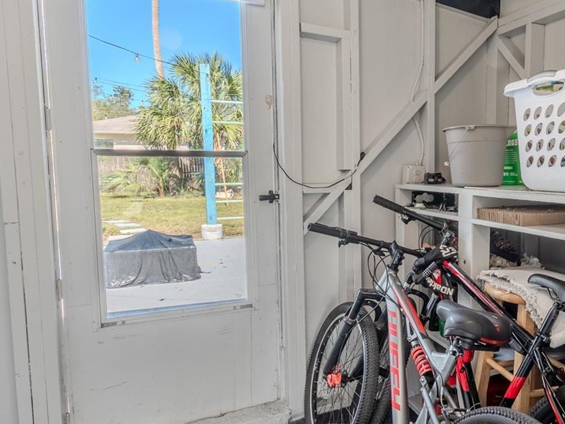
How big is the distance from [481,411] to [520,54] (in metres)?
1.93

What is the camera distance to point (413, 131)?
82.0 inches

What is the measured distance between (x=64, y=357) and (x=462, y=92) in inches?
89.9

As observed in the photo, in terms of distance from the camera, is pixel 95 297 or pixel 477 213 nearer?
pixel 477 213

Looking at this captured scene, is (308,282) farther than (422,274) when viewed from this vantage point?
Yes

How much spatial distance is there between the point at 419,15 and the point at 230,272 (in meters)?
1.63

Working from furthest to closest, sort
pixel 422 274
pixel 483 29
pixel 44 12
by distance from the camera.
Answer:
pixel 483 29, pixel 44 12, pixel 422 274

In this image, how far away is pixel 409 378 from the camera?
2033 mm

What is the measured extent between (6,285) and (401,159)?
175 centimetres

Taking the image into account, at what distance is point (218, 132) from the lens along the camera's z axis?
1.91 meters

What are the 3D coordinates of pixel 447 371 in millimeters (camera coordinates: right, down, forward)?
(476, 457, 1082)

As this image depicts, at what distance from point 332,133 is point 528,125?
3.18ft

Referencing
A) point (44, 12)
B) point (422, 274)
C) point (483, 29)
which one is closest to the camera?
point (422, 274)

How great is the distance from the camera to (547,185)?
1.17 m

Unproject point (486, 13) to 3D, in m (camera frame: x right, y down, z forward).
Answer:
(1.17, -1.14, 2.06)

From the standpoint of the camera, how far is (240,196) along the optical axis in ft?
6.41

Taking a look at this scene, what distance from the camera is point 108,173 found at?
1.85 meters

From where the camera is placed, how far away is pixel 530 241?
1924 millimetres

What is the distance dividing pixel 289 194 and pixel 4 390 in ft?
4.23

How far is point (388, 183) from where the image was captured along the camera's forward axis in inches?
82.1

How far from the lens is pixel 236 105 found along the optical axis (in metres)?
1.91

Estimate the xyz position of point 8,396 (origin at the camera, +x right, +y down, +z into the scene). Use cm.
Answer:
(-98, 69, 181)
